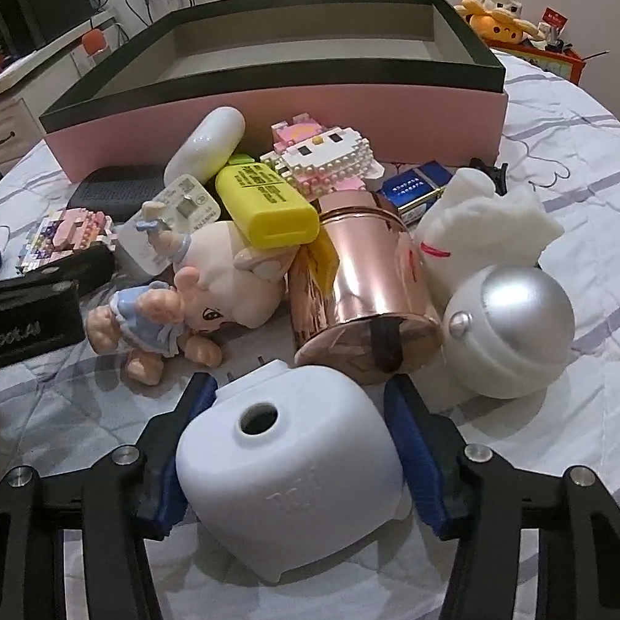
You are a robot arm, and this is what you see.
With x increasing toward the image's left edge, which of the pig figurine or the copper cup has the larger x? the pig figurine
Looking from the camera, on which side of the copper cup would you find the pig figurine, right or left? left
